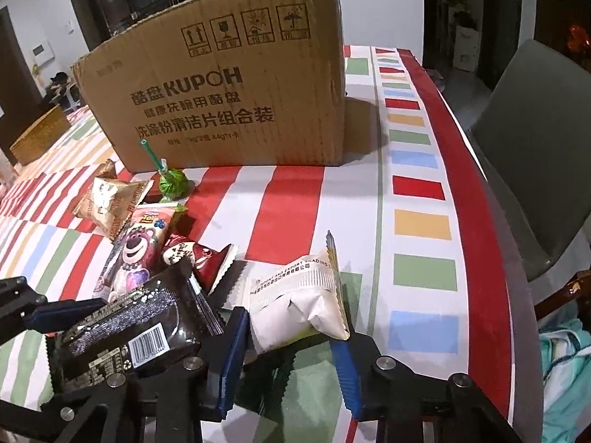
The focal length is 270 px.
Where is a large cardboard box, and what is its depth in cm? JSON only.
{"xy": [220, 105], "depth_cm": 17.3}
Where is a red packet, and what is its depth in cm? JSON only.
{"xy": [195, 256], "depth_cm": 15.4}
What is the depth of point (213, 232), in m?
0.187
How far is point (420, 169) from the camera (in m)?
0.194
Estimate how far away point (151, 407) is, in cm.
6.2
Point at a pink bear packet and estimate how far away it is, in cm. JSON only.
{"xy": [134, 247], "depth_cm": 16.0}
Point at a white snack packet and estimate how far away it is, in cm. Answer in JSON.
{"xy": [302, 303], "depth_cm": 10.0}
